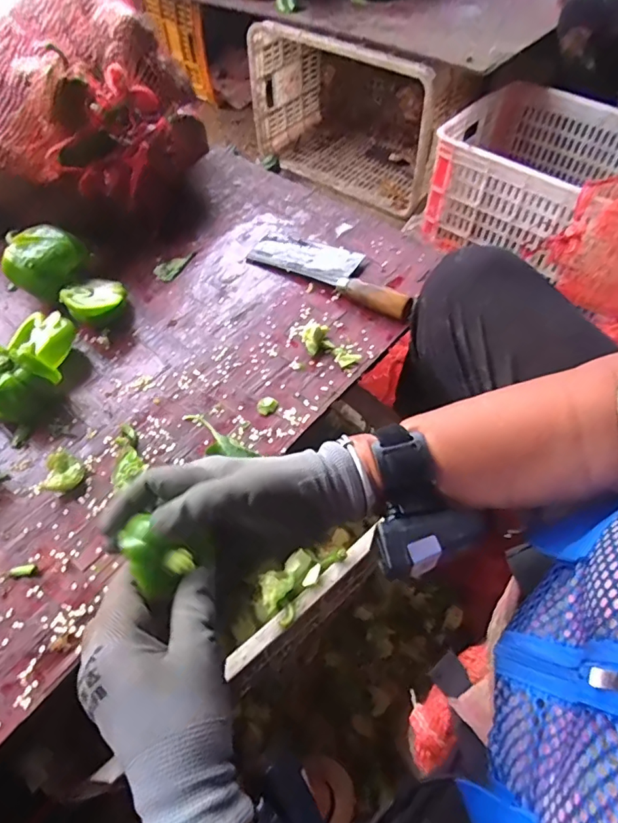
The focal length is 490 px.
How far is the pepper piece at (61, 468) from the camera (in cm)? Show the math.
Edges: (40, 487), (87, 469)
True size: about 5.0 cm
Size in the image = sqrt((87 - 40)^2 + (487 - 469)^2) = 50 px
Depth = focal length * true size / size in the image = 490 * 5.0 / 50 = 49.0 cm
